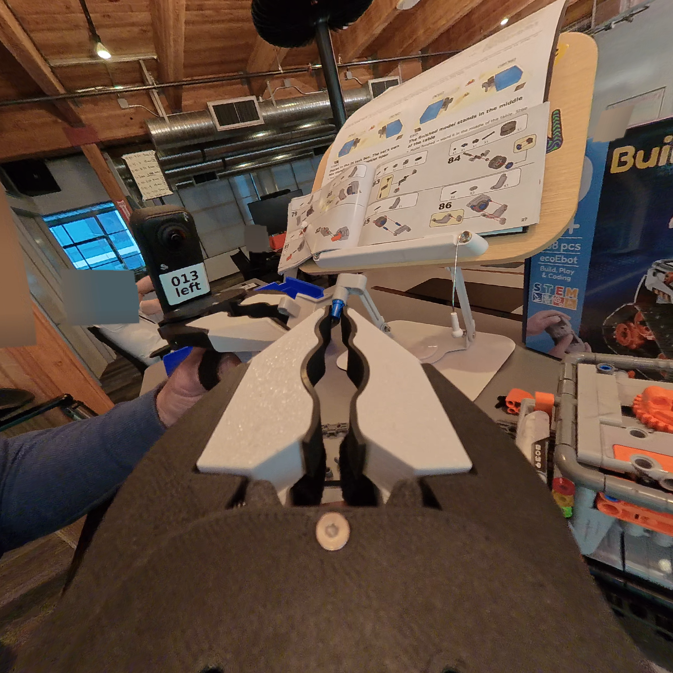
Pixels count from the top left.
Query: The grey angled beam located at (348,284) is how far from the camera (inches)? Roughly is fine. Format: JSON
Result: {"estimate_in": 6}
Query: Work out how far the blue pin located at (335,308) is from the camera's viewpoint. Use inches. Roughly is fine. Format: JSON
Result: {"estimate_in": 5}
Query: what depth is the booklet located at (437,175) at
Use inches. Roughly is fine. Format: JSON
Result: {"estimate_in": 12}
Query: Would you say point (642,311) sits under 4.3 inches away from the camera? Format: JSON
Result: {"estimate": false}
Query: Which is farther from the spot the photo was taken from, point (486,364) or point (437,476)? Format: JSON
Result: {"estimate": "point (486,364)"}
